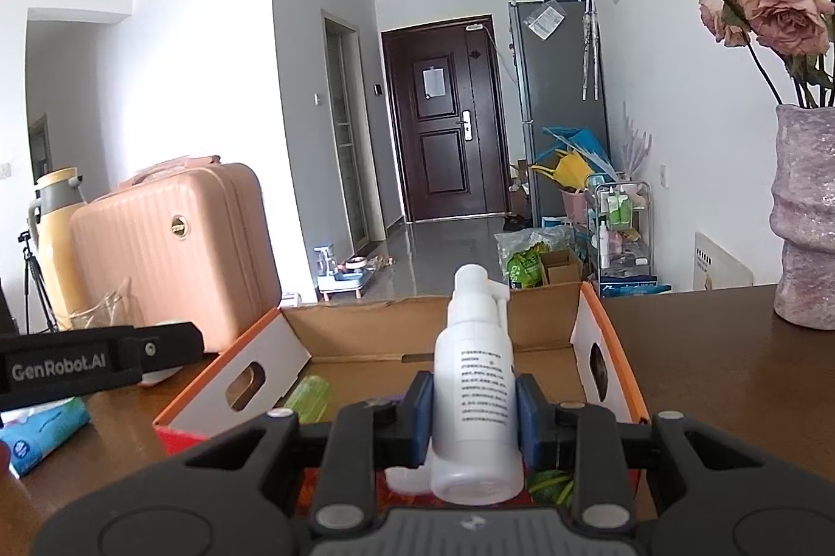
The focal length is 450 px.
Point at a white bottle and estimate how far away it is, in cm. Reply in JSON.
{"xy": [475, 467], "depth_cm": 10.7}
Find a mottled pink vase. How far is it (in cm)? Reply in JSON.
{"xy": [826, 191], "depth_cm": 34.4}
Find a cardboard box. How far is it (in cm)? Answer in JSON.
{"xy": [370, 349], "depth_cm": 47.0}
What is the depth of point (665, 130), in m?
1.601
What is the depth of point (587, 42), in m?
2.591
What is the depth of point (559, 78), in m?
2.716
